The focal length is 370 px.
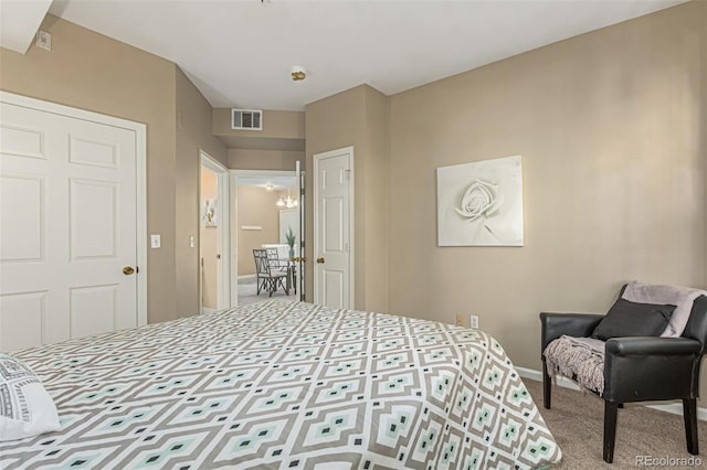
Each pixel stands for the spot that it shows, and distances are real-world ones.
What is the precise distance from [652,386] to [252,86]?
3.83 meters

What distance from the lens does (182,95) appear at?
3.33m

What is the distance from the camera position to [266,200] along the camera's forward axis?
9930 millimetres

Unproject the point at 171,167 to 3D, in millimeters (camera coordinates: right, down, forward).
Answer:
(-1536, -574, 3115)

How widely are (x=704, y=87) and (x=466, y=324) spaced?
2328mm

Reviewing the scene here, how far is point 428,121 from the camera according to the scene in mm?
3586

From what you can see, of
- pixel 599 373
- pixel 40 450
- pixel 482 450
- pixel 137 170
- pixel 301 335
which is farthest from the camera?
pixel 137 170

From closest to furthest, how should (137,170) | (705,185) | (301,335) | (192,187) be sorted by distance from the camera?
(301,335), (705,185), (137,170), (192,187)

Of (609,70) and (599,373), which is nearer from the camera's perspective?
(599,373)

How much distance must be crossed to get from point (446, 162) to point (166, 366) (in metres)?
2.90

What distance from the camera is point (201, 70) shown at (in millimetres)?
3279

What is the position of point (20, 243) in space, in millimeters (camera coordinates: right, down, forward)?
(-2104, 52, 2328)

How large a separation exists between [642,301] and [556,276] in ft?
1.99

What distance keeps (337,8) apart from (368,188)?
1608 millimetres

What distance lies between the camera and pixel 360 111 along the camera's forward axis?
360cm

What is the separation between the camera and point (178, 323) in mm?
1904

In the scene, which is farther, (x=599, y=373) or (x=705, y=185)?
(x=705, y=185)

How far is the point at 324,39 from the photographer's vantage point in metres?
2.78

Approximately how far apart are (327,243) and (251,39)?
1989 mm

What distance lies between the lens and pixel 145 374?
45.8 inches

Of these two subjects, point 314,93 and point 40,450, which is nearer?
point 40,450

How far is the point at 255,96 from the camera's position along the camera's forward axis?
13.0 ft

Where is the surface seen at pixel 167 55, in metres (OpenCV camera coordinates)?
(-1.52, -1.47, 3.01)
